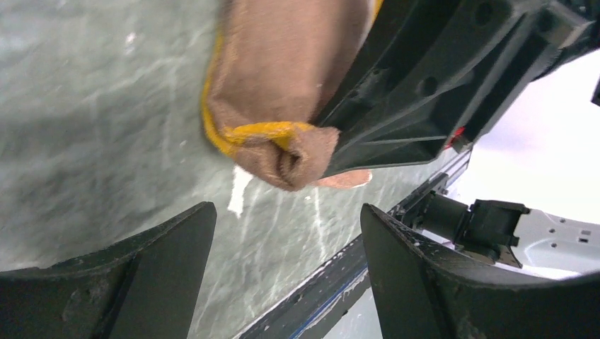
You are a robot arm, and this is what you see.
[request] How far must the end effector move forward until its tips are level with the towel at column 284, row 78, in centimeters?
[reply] 6.2 cm
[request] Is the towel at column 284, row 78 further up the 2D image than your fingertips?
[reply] yes
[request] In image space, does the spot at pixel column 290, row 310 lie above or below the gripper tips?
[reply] below
